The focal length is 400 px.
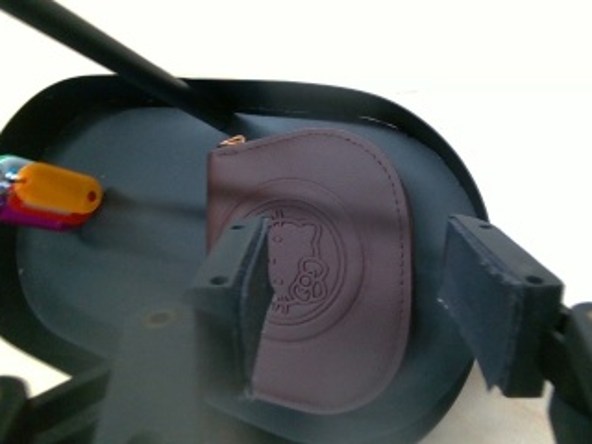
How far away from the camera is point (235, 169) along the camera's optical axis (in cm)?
17.4

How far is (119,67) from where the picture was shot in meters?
0.164

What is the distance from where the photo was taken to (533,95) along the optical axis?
0.521 feet

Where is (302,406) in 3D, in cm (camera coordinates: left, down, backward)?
(-0.3, 7.2, -15.8)

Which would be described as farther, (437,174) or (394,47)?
(394,47)

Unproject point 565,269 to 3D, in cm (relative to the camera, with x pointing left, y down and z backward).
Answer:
(-10.1, 1.8, -14.4)

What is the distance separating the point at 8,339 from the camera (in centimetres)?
22.3

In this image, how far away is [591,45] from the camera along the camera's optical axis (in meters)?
0.153

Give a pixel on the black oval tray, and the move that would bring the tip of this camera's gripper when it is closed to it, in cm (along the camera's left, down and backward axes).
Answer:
(13,306), offset (18.6, 4.4, -14.1)

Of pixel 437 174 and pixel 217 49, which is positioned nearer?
pixel 437 174

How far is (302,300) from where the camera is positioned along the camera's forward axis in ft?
0.522

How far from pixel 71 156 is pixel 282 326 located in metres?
0.196

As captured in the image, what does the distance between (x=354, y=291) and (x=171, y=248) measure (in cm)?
11.4

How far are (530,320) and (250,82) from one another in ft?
0.494

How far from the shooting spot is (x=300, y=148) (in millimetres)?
162

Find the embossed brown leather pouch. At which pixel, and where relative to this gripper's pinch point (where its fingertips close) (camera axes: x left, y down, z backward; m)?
(328, 269), offset (0.003, 0.012, -0.045)

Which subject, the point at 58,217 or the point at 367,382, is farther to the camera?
the point at 58,217

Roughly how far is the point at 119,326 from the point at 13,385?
0.606ft

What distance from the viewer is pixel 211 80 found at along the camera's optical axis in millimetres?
190
